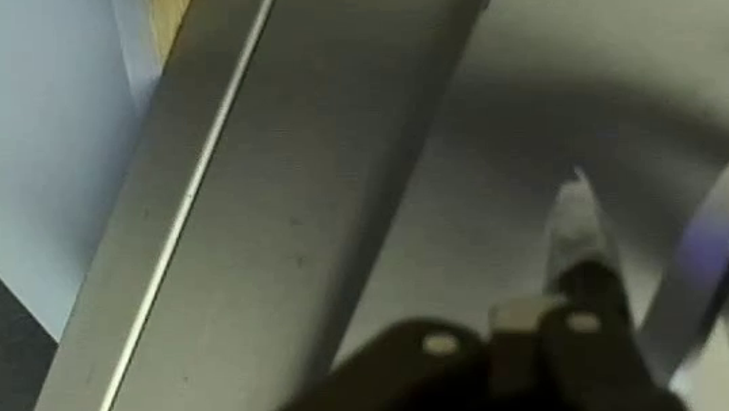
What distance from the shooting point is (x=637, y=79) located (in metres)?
0.209

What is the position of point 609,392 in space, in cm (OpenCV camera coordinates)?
(2.6, 2.0, 10.3)

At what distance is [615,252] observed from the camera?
5.86 inches

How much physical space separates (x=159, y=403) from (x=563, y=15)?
17.8 cm

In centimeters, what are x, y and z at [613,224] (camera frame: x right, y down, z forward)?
(5.6, 0.4, 21.9)

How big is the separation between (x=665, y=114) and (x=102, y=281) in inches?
8.22

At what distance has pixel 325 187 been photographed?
27.8cm

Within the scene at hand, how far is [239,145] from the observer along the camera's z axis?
30.4cm

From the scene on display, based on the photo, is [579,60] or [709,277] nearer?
[709,277]

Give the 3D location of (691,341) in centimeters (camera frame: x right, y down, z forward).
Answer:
(5.4, 2.2, 15.9)

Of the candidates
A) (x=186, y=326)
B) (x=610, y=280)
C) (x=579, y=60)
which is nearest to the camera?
(x=610, y=280)

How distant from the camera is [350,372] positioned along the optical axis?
115 millimetres

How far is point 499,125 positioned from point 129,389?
161mm

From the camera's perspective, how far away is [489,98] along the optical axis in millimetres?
236

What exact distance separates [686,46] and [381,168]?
0.091 meters

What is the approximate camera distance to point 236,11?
12.15 inches

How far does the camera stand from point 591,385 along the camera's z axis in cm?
10.5

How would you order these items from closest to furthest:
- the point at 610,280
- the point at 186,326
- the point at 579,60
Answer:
the point at 610,280 → the point at 579,60 → the point at 186,326

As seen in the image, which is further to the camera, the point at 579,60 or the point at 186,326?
the point at 186,326

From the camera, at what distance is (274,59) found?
295 millimetres

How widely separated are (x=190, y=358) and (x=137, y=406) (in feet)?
0.095

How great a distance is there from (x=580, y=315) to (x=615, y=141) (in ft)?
0.322
